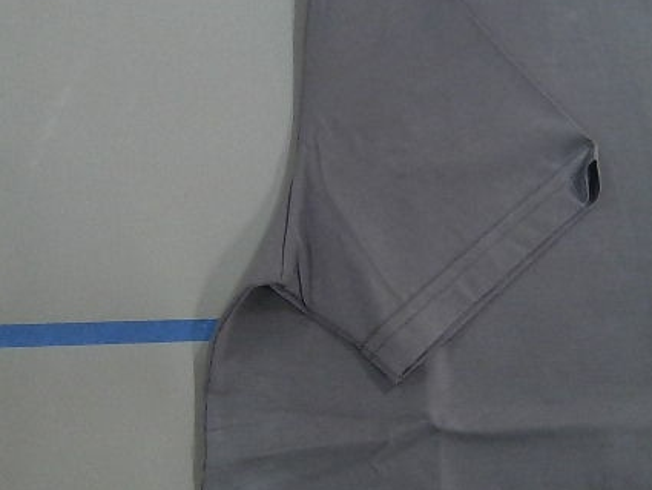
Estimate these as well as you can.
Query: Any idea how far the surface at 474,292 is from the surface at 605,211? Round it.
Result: 9 centimeters
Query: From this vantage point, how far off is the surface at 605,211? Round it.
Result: 37 centimeters
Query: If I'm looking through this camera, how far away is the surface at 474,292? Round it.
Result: 35 centimeters
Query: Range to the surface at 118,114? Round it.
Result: 35 centimeters
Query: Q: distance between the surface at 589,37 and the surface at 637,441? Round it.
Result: 22 centimeters
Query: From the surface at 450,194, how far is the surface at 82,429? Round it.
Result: 20 centimeters
